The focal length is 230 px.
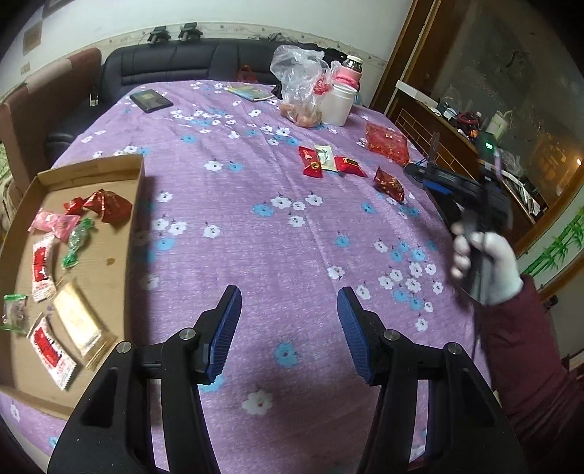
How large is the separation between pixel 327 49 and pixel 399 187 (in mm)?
1560

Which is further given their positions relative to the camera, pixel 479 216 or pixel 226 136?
pixel 226 136

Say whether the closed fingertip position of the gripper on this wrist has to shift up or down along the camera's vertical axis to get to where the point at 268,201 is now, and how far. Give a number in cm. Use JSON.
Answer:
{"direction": "up", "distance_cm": 8.4}

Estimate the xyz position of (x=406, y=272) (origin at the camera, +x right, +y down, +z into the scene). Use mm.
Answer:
(158, 46, 272)

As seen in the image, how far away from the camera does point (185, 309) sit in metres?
0.183

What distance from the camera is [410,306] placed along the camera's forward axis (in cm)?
24.0

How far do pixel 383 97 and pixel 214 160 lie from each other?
1696mm

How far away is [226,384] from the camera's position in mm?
152

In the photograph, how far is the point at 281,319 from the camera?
201 mm

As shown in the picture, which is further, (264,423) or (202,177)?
(202,177)

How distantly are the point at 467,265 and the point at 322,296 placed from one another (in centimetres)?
19.0

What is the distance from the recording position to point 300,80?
0.419 metres

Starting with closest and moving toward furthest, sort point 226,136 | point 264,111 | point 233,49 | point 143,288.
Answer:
point 143,288 < point 226,136 < point 264,111 < point 233,49

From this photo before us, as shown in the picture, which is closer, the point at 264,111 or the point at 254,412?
the point at 254,412

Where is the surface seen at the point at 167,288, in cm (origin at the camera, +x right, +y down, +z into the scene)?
(-11.6, 4.7, 18.9)

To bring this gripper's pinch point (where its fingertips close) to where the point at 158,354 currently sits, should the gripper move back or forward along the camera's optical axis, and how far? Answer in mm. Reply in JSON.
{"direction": "back", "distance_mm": 66}

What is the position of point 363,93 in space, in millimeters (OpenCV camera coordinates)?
(634, -1238, 1548)

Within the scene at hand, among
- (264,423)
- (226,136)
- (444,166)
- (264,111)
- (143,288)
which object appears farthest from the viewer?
(444,166)

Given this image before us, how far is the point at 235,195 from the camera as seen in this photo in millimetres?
282

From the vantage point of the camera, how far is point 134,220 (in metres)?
0.204

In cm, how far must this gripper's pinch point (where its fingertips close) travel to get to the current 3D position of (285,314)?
8.3

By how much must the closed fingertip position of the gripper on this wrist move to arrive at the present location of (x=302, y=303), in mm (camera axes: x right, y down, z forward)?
(14, 29, 85)

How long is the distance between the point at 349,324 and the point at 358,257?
0.188 m

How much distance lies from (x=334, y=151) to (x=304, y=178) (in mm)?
123

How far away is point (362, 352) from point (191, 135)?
0.405m

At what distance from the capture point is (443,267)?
0.970ft

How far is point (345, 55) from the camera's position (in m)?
1.240
